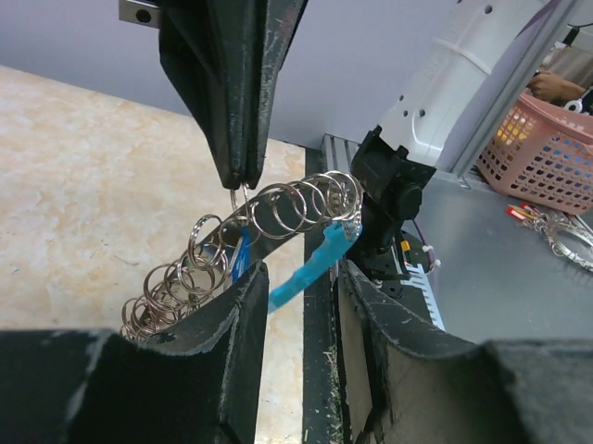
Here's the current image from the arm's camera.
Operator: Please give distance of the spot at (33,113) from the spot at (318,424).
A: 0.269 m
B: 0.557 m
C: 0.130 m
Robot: B
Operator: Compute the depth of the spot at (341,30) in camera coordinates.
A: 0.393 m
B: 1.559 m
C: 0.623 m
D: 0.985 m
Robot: C
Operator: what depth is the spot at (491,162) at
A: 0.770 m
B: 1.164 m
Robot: A
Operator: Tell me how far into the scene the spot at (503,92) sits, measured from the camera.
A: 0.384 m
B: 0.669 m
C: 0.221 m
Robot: B
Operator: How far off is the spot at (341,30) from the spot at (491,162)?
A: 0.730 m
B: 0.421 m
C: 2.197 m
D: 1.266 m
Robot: B
